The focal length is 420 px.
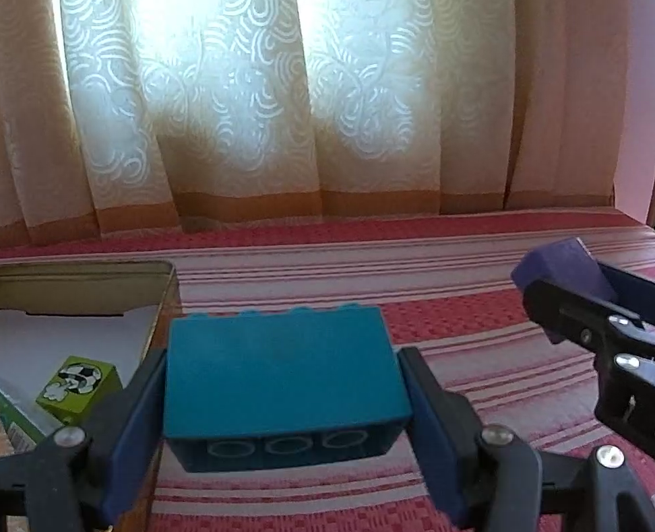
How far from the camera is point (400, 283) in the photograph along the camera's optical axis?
35.2 centimetres

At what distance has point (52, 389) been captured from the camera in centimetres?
16.6

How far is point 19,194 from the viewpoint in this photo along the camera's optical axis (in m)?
0.355

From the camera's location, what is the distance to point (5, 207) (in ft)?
1.178

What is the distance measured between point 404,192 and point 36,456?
18.29 inches

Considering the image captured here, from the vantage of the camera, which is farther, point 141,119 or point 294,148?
point 294,148

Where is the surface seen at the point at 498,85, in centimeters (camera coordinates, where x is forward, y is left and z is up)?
(43.5, -21.3, 21.4)

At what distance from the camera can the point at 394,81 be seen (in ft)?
1.324

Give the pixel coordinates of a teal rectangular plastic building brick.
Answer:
[282, 378]

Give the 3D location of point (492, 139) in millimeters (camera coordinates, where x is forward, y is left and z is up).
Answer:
(472, -210, 155)

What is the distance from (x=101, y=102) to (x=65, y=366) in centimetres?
27.1

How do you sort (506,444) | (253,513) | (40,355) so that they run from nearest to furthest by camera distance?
1. (506,444)
2. (253,513)
3. (40,355)

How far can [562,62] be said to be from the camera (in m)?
0.428

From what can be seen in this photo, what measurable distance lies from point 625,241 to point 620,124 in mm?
204

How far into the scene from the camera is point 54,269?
0.260m

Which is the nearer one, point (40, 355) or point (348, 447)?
point (348, 447)

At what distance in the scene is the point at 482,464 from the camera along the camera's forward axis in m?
0.075

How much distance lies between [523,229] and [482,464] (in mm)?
456
